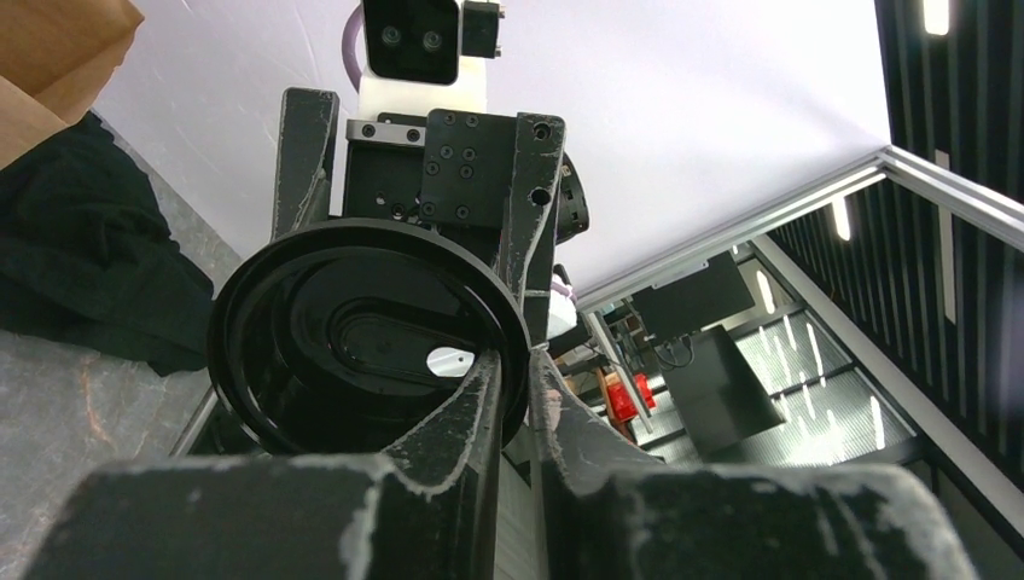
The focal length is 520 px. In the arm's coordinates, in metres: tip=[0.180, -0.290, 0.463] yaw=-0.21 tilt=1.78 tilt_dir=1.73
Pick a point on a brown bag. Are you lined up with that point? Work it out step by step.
Brown bag: at (65, 36)
Where the gripper would land if it went straight down: (513, 357)
Error right in the picture ≈ -0.205 m
Error up in the picture ≈ 0.216 m
Picture right, in the arm's axes = (cos(yaw), sin(yaw)) = (cos(-0.21), sin(-0.21)) = (0.978, -0.208)
Picture up, in the arm's axes = (-sin(yaw), cos(yaw)) = (0.208, 0.978)
Move = error right × picture right + error up × picture up = -0.205 × (0.978, -0.208) + 0.216 × (0.208, 0.978) = (-0.156, 0.254) m
New position = tip + move = (0.180, -0.290) + (-0.156, 0.254) = (0.024, -0.036) m
Distance to move = √((-0.156)² + 0.254²) = 0.298 m
Lined up (within 0.02 m)? 0.298 ≥ 0.02, so no
